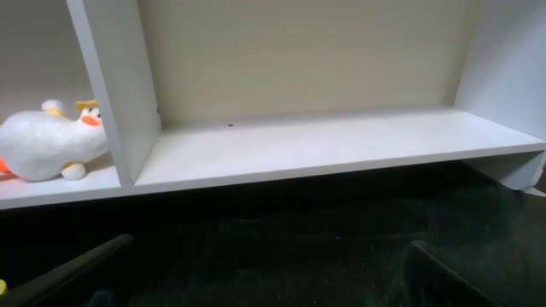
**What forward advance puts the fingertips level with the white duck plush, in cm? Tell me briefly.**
18 cm ahead.

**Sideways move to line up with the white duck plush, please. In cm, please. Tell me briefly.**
That's 23 cm left.

